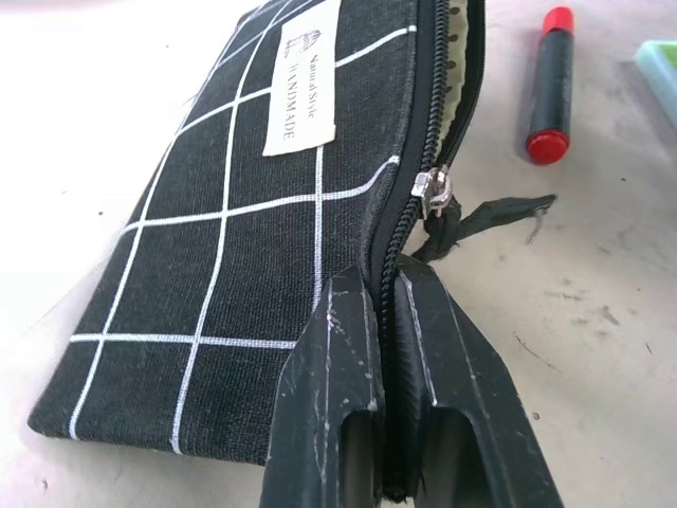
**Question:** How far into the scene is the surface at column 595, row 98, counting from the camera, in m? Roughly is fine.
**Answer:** 0.21m

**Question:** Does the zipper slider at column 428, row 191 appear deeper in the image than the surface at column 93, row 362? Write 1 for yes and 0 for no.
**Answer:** 0

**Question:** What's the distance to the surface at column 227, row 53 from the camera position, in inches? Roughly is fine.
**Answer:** 8in

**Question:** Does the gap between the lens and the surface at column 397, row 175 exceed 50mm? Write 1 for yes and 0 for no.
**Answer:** 1

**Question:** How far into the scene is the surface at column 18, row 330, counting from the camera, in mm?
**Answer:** 132mm

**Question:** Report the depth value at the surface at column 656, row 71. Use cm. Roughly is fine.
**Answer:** 22cm

